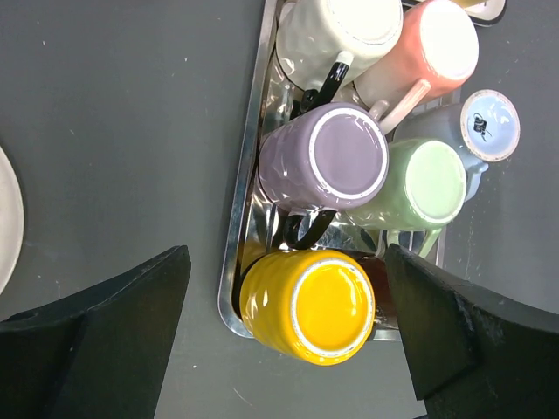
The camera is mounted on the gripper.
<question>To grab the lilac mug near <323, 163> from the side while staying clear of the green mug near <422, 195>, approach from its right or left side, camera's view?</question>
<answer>left</answer>
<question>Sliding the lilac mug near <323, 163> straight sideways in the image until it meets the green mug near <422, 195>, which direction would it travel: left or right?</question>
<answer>right</answer>
